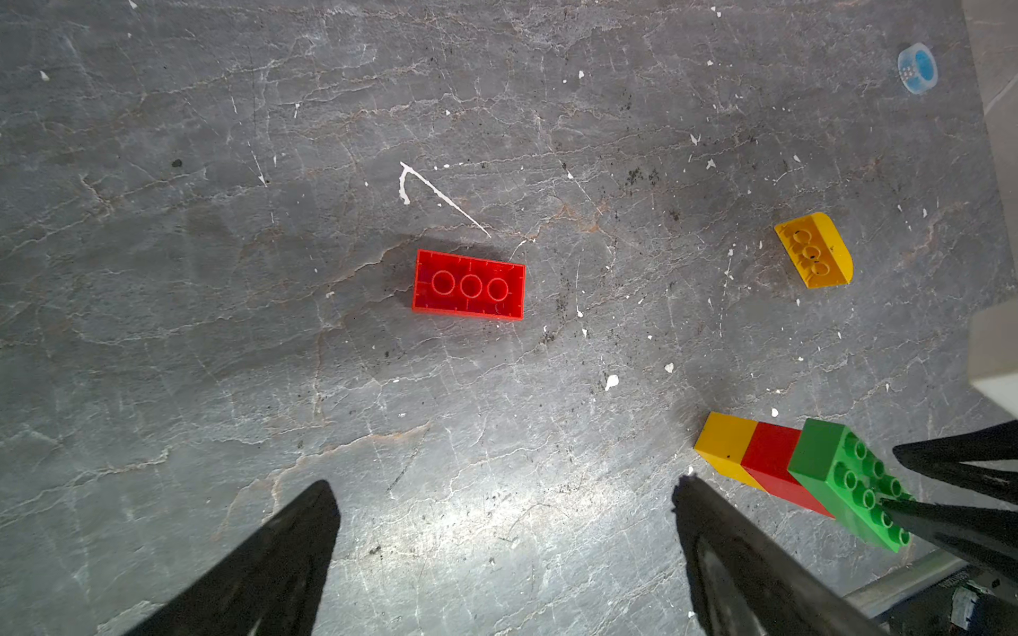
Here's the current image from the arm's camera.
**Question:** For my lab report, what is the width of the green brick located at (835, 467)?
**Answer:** about 0.035 metres

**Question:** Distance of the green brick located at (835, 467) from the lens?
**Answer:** about 0.180 metres

